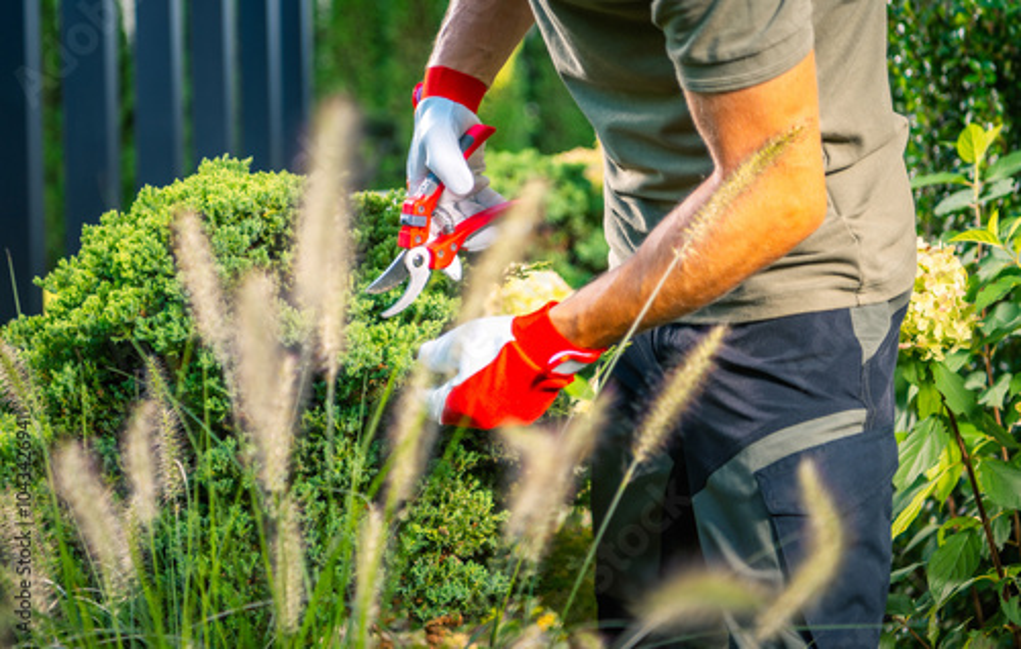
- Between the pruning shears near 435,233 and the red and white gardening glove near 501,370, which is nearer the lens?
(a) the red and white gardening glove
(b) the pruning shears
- a
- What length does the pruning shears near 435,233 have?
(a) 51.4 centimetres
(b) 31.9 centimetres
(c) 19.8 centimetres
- c
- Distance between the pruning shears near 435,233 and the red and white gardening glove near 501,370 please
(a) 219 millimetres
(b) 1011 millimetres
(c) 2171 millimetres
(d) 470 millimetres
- a
